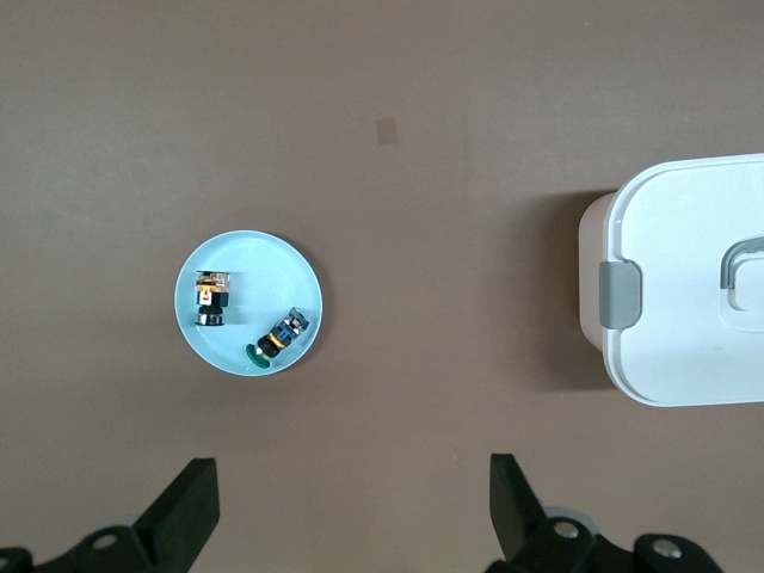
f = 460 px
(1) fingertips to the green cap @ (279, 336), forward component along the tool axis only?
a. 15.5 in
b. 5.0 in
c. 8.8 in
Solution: a
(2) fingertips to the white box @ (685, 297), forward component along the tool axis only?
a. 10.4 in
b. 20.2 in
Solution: a
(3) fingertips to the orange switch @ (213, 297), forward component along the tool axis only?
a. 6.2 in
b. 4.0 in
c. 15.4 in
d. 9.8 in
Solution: c
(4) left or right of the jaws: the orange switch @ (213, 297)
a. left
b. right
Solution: a
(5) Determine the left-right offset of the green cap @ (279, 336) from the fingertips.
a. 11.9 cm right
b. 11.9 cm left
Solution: b
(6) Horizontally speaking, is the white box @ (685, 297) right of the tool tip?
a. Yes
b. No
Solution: a
